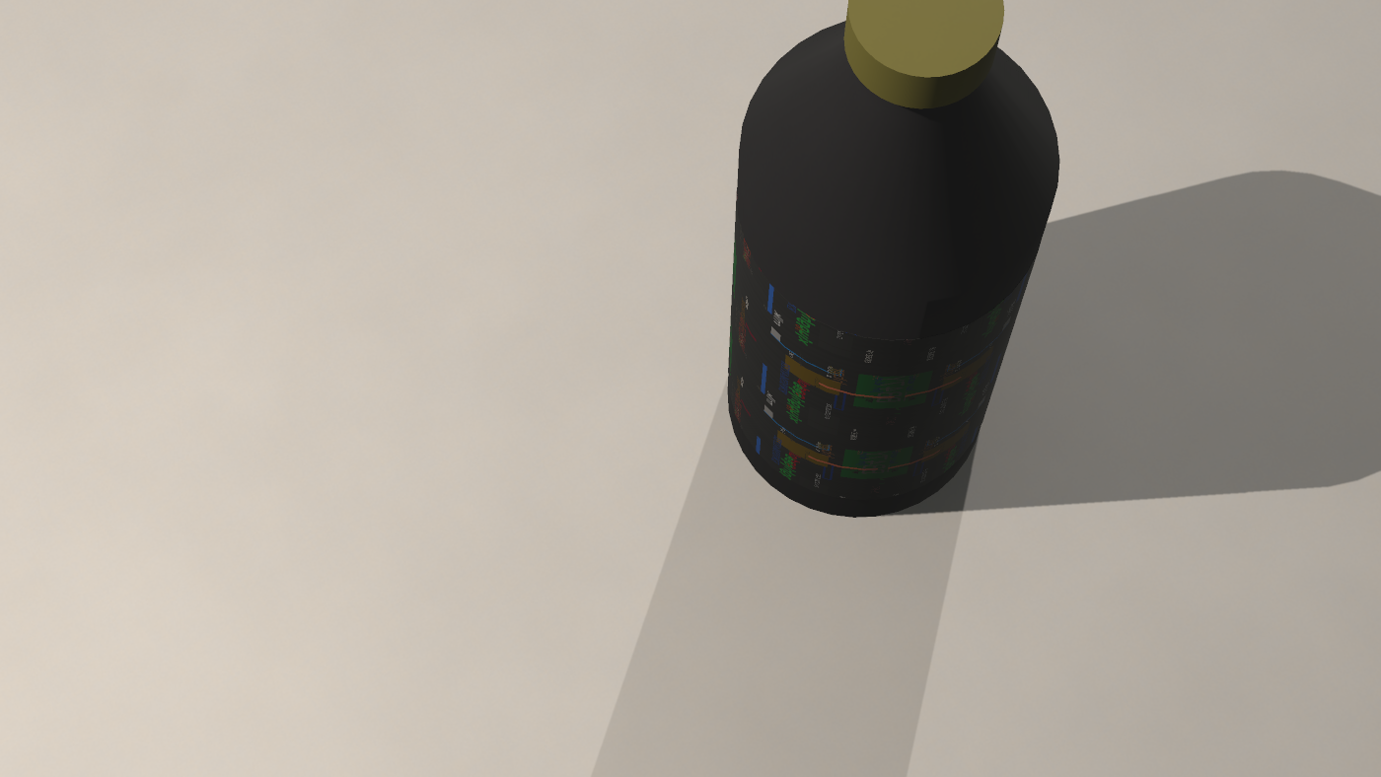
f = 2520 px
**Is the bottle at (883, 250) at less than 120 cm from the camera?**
yes

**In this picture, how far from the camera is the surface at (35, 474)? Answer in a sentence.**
The z-distance from the camera to the surface at (35, 474) is 67.2 cm.

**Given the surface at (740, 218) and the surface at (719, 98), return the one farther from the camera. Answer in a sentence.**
Comparing how far the surface at (740, 218) and the surface at (719, 98) are from the camera, the farther is the surface at (719, 98).

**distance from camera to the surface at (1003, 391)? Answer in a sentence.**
In this image, the depth of the surface at (1003, 391) is roughly 68.1 cm.

